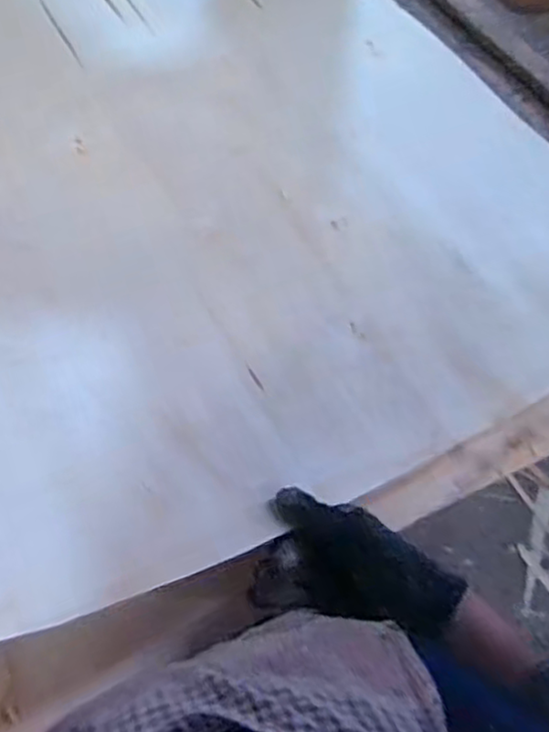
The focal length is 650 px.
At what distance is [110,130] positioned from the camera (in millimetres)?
694

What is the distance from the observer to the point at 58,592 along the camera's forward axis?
1.331 feet

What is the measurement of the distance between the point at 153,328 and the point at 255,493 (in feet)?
0.544

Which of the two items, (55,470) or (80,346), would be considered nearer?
(55,470)

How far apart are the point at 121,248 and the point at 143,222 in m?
0.042

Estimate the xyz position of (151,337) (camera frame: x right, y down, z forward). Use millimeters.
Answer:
(-113, -27, 586)

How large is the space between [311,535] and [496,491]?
105.0 cm

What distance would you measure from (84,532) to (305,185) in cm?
44.6

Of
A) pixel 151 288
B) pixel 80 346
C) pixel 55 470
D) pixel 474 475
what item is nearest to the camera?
pixel 55 470

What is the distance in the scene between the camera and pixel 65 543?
432 mm

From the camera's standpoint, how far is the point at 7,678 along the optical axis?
52.9 cm

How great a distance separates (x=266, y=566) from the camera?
20.76 inches

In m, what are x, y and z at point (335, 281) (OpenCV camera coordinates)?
(0.057, -0.090, 0.683)

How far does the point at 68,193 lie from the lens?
64.7cm

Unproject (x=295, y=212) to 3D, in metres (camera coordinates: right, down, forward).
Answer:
(0.020, -0.169, 0.706)

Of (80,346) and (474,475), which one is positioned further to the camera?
(474,475)

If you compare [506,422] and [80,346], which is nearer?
[80,346]

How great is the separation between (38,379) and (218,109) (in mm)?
406

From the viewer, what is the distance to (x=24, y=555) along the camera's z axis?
1.334 ft

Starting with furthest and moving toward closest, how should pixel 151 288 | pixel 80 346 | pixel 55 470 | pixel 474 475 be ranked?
pixel 474 475, pixel 151 288, pixel 80 346, pixel 55 470

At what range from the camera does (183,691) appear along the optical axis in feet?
1.184

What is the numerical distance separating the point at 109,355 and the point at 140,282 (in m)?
0.095

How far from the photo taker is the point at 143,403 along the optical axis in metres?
0.545
